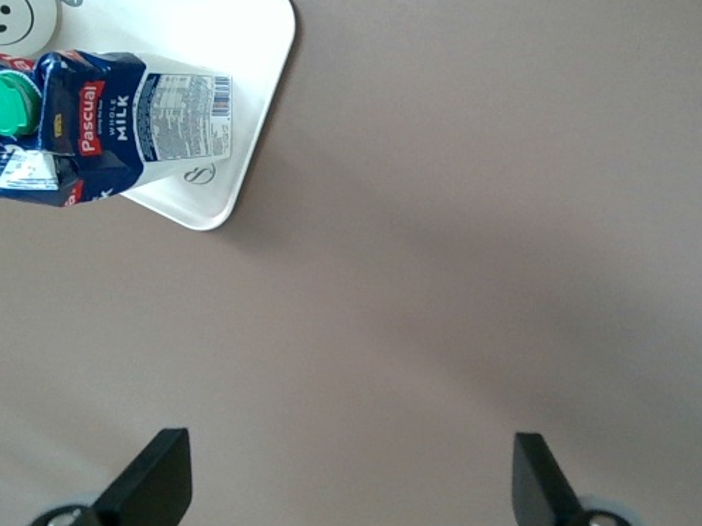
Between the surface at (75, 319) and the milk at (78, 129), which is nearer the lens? The milk at (78, 129)
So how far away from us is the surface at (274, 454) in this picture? 56.7 cm
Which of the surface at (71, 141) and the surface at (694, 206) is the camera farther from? The surface at (694, 206)
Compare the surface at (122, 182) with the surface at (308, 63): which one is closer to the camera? The surface at (122, 182)
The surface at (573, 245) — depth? 43.2 cm
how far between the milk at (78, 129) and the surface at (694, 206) 42.9 cm
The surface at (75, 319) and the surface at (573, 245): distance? 48.7 cm
